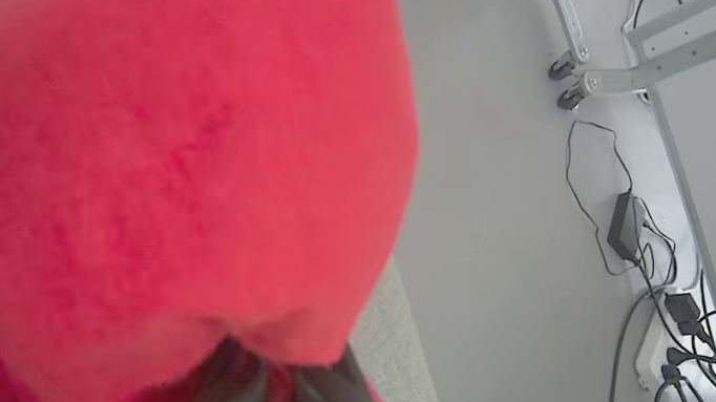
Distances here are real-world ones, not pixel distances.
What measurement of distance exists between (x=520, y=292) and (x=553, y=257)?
102 mm

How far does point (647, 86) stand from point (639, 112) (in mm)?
102

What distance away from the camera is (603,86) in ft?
3.14

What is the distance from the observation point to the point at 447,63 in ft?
2.73

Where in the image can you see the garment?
(69, 151)

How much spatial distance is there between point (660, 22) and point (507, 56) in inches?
11.53

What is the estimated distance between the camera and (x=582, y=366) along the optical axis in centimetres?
85.9

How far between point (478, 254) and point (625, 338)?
13.58 inches

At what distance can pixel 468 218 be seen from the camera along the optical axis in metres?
0.78

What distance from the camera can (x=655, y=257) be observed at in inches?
40.54

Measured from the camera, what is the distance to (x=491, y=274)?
0.78 meters

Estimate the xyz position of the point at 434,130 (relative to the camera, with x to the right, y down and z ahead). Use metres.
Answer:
(0.108, -0.101, 0.783)

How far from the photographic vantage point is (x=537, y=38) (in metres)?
0.97

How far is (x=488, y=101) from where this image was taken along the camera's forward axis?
86.0cm

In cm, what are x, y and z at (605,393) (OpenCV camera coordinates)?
(38.5, 30.4, 87.6)
